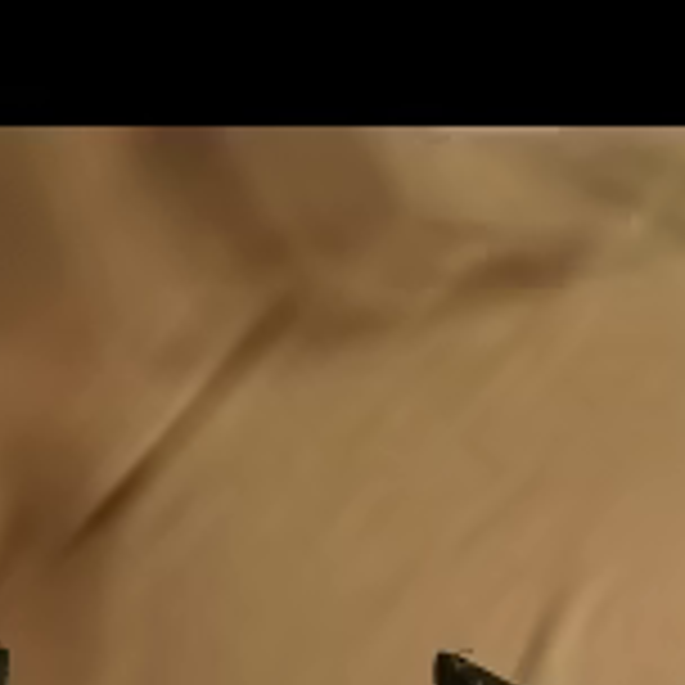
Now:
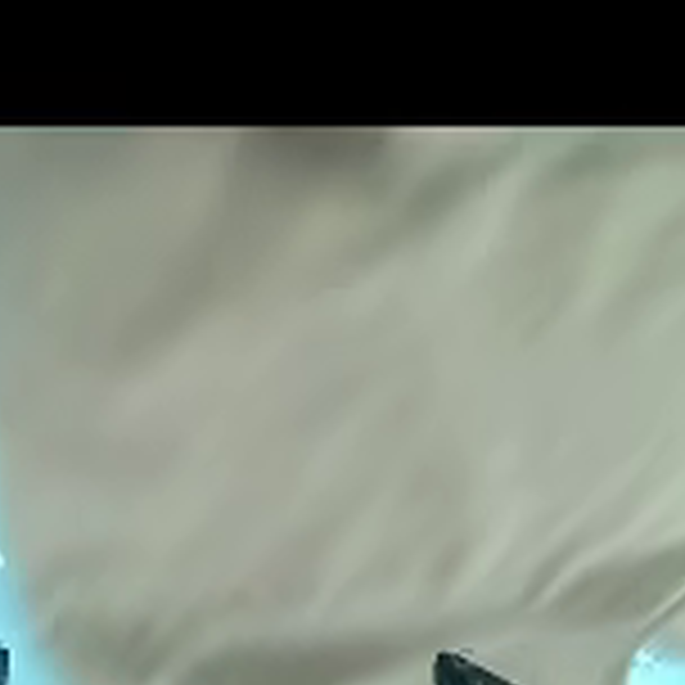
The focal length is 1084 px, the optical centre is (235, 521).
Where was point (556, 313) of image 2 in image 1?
[98, 665]
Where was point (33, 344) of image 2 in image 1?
out of view
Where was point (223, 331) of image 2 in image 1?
out of view
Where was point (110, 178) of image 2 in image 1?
out of view
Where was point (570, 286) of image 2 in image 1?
[99, 641]
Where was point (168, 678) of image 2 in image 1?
out of view
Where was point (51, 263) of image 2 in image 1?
out of view
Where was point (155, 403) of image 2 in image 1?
out of view
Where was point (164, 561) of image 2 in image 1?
out of view
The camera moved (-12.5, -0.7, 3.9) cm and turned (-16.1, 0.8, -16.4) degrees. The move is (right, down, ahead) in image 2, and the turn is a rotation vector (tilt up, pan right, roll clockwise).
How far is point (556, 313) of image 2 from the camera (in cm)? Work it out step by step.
Match in image 1: (98, 665)
Lens distortion: small
With the camera's turn undone = (98, 665) rotated by (16.1, -0.8, 16.4) degrees = (90, 315)
Parallax in x = 90 − 556 = -466 px
Pixels from centre = 90 − 235 = -145 px
Depth = (focal length × move right − pixels from centre × move ahead) ÷ parallax = (1084 × (-12.5) − (-145) × 3.9) ÷ (-466) = (-13550 − (-565.5)) ÷ (-466) = -12984.5 ÷ (-466) = 27.9 cm
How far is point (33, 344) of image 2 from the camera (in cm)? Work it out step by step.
Match in image 1: out of view, so can't triangulate
Depth by eye ≈ 20.6 cm
